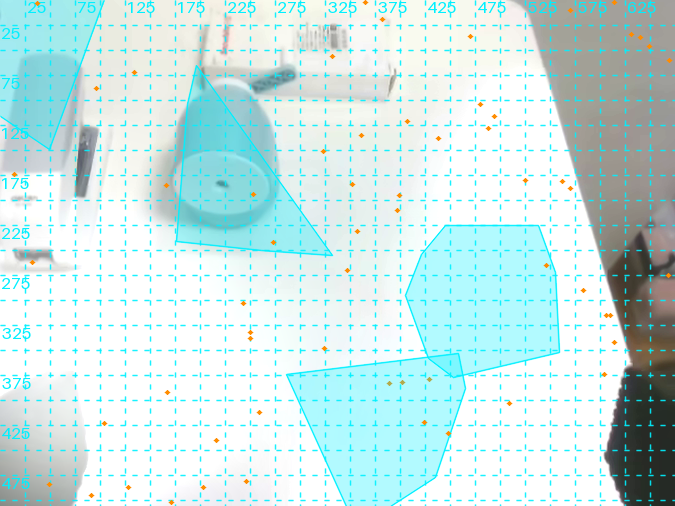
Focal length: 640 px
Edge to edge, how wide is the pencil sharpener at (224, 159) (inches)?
2.5
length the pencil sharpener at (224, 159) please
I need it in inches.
3.9
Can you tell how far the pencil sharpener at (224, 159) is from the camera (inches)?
15.0
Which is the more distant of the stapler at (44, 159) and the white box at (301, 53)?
white box
